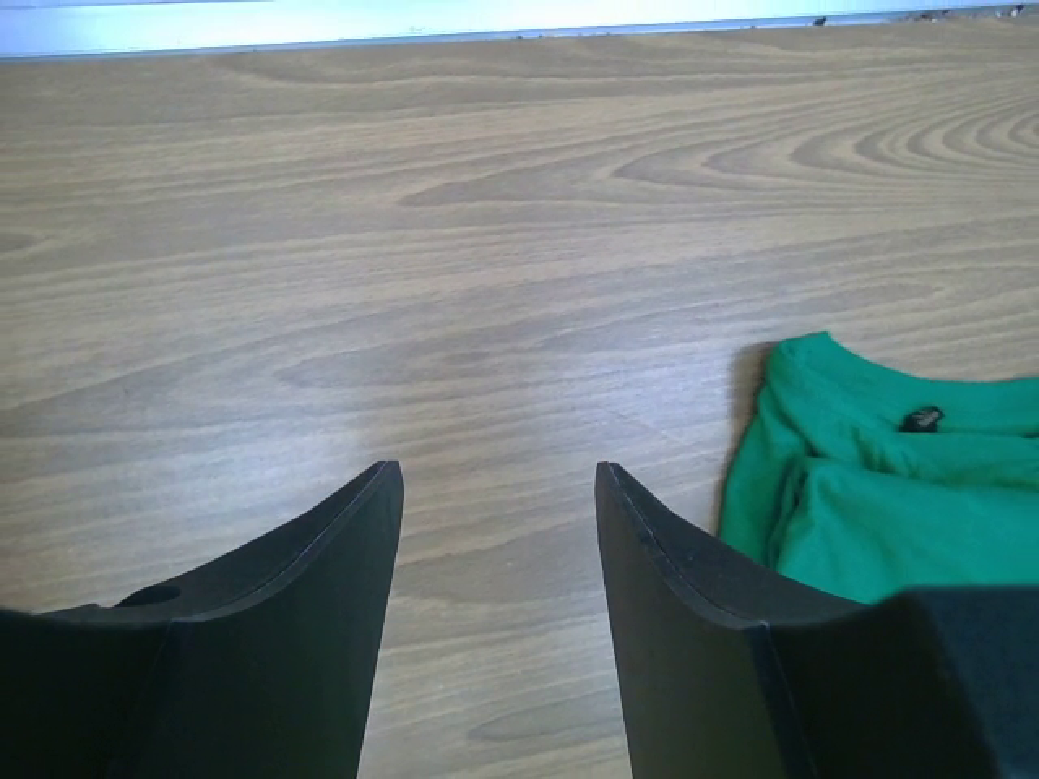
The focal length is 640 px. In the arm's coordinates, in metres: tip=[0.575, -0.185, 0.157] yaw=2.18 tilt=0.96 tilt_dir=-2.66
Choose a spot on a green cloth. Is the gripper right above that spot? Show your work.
Green cloth: at (864, 510)
Spot straight below the gripper: (456, 462)
Error right in the picture: about 0.172 m
Error up in the picture: about -0.021 m
Picture right, in the arm's axes = (cos(yaw), sin(yaw)) = (cos(2.18), sin(2.18)) = (-0.572, 0.820)
Picture up, in the arm's axes = (-sin(yaw), cos(yaw)) = (-0.820, -0.572)
Move = error right * picture right + error up * picture up = 0.172 * (-0.572, 0.820) + (-0.021) * (-0.820, -0.572) = (-0.081, 0.153) m
Target = tip + move = (0.575, -0.185) + (-0.081, 0.153) = (0.494, -0.032) m
Distance to move = sqrt((-0.081)^2 + 0.153^2) = 0.173 m
Lined up (within 0.02 m)? 0.173 >= 0.02, so no
